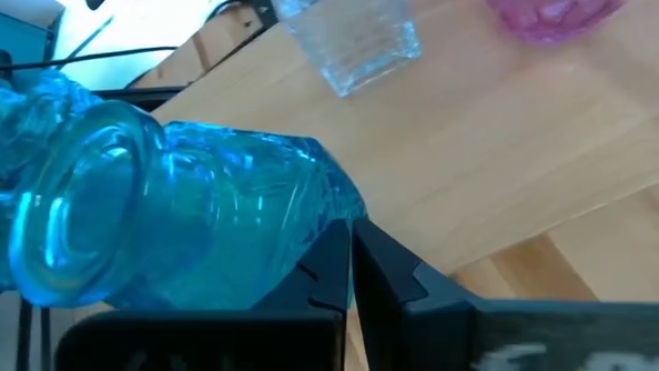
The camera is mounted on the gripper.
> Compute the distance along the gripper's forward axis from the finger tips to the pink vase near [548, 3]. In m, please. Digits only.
0.056
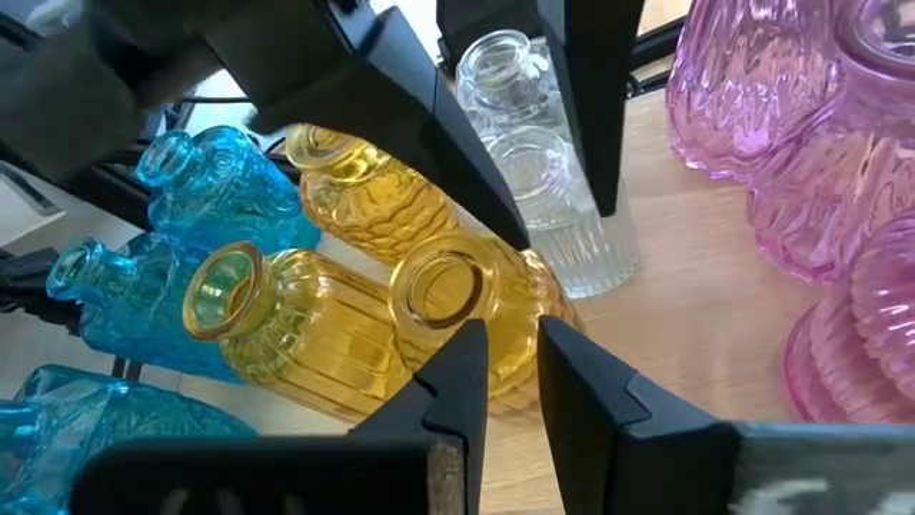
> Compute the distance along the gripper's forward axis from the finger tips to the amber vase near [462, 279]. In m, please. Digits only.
0.038
